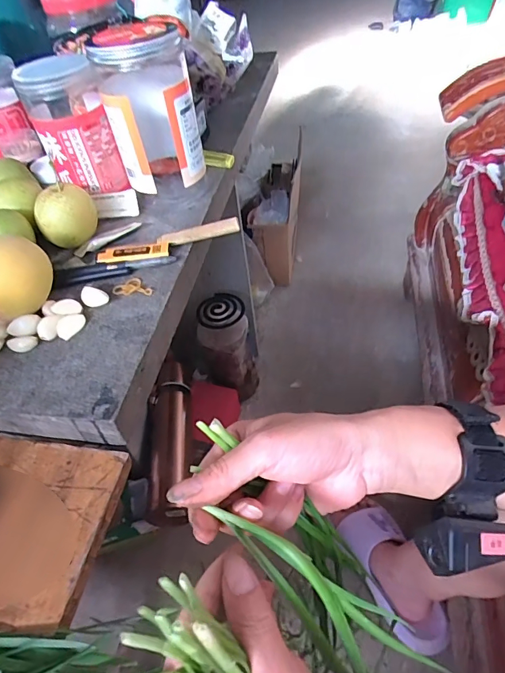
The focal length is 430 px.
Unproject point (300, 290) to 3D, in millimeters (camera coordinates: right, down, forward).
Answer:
(137, -131, 1243)

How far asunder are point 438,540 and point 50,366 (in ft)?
1.083

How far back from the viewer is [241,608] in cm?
20.4

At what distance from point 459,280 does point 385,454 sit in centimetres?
65.1

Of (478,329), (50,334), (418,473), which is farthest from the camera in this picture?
(478,329)

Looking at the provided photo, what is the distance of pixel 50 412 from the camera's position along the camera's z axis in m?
0.343

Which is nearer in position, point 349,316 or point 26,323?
point 26,323

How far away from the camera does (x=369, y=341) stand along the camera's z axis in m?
1.153

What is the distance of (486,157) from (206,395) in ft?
2.607

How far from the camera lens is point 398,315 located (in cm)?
124.0

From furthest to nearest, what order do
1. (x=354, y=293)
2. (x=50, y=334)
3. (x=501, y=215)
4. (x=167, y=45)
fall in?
(x=354, y=293), (x=501, y=215), (x=167, y=45), (x=50, y=334)

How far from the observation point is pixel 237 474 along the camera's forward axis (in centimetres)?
23.9

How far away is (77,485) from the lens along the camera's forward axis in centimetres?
32.5

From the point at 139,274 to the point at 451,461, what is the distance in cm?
33.6

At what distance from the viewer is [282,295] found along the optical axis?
1.252m

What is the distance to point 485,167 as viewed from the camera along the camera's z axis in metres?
0.934

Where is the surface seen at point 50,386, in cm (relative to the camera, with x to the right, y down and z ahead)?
(-17.1, 4.2, 36.4)

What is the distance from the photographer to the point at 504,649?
487 millimetres

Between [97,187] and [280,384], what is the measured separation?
69.1cm

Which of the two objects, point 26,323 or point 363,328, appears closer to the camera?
point 26,323

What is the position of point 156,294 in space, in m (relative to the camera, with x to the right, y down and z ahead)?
(-0.095, -0.041, 0.429)

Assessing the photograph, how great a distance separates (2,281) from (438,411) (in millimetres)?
369

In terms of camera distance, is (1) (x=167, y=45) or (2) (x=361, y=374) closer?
(1) (x=167, y=45)
